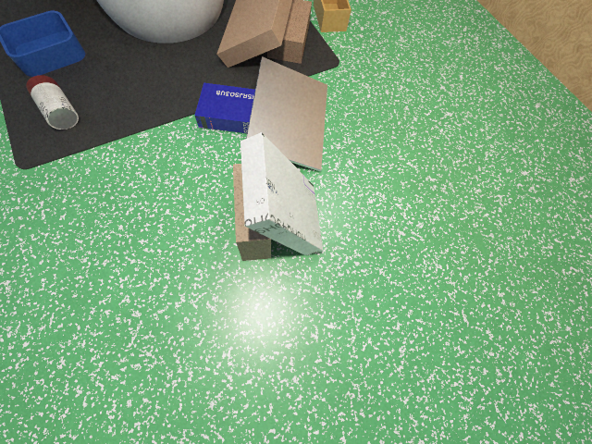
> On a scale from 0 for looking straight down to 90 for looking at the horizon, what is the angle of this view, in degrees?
23
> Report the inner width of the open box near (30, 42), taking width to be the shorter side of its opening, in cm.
6
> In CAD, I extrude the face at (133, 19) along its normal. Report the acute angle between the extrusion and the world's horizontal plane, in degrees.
9
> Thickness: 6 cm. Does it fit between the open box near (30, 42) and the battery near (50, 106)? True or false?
false
